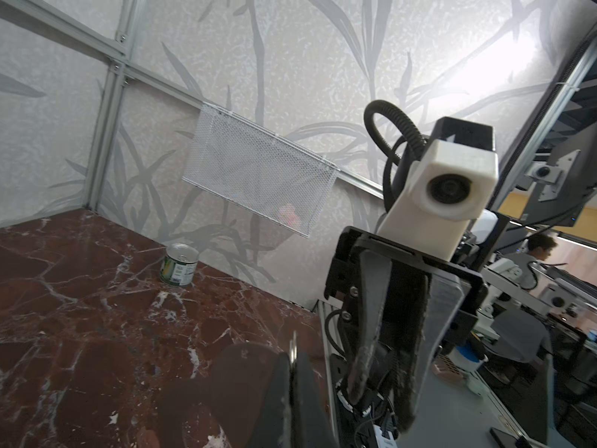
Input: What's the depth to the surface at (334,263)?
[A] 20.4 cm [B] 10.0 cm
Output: A
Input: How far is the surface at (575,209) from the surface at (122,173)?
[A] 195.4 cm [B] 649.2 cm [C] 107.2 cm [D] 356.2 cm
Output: C
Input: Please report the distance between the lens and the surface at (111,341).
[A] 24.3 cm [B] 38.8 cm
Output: B
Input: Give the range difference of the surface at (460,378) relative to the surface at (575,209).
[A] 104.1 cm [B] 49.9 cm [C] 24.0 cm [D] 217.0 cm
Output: C
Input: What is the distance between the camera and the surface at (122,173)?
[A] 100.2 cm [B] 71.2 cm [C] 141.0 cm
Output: B
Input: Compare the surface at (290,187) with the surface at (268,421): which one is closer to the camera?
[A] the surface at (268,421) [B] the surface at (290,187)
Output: A
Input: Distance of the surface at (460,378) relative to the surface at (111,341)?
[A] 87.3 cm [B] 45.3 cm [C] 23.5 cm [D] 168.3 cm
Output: A
